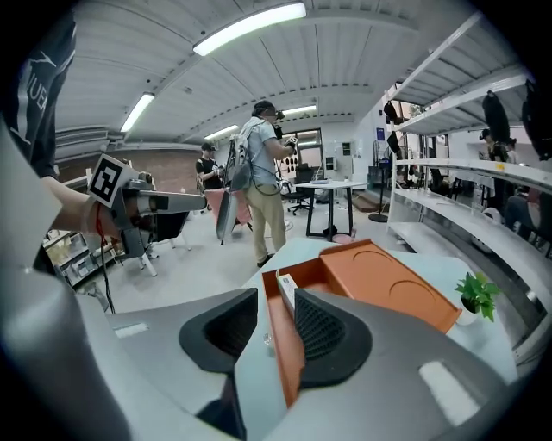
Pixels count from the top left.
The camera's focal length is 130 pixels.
**Question:** Which is at less depth: point (x=247, y=234) or the point at (x=285, y=291)? Reply in plain English.
**Answer:** Going with the point at (x=285, y=291).

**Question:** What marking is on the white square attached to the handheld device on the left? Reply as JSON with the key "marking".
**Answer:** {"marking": "black-and-white square fiducial marker"}

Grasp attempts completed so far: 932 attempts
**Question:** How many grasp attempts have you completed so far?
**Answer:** 932 attempts

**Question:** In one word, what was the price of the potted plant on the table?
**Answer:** Unknown

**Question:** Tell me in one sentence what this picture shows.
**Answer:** A gripper reaches over an orange box on a light-coloured table with a small potted plant, in a workshop-like room with people, desks and white shelving.

**Question:** From where the camera is, is point (x=341, y=137) the more distant one compared to point (x=305, y=168)? Answer yes or no.
**Answer:** yes

